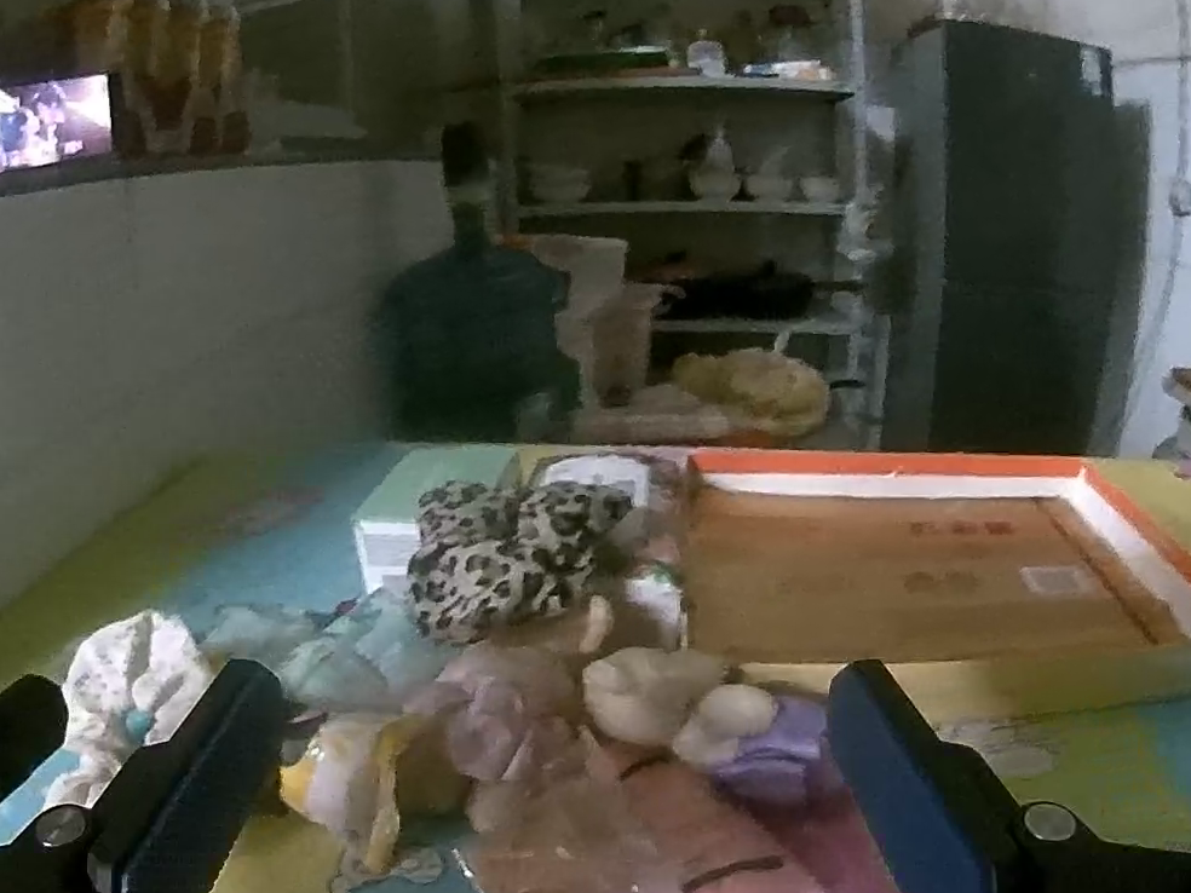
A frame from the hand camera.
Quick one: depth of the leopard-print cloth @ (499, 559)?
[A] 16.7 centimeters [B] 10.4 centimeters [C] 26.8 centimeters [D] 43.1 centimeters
[C]
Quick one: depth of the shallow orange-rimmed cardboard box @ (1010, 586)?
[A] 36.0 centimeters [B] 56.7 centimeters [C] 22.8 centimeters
[A]
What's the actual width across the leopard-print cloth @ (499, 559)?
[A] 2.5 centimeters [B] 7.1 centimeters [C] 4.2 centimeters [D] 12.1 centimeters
[B]
